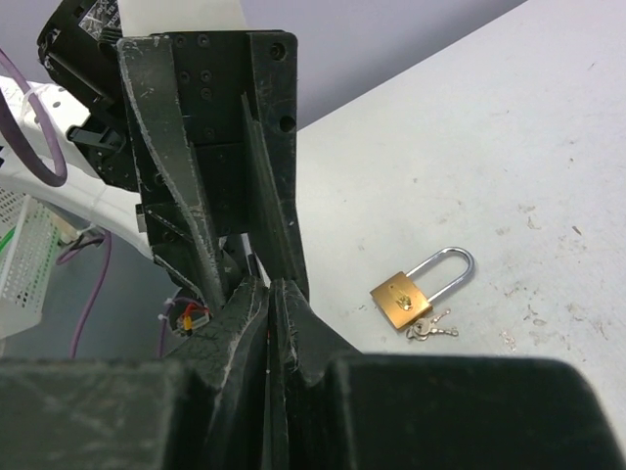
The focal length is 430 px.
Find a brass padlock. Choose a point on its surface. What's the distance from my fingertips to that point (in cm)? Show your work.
Where the fingertips would meet: pixel (268, 286), depth ~ 14.9 cm
Brass padlock: pixel (402, 301), depth ~ 46.7 cm
Ahead = object depth - fingertip depth = 46.7 - 14.9 = 31.8 cm
Right of the fingertips ~ 14.1 cm
Down from the fingertips ~ 5.5 cm
Total distance = sqrt(ahead**2 + right**2 + down**2) = sqrt(31.8**2 + 14.1**2 + 5.5**2) = 35.2 cm
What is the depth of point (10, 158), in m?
0.448
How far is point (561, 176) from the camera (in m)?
0.480
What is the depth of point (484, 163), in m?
0.536
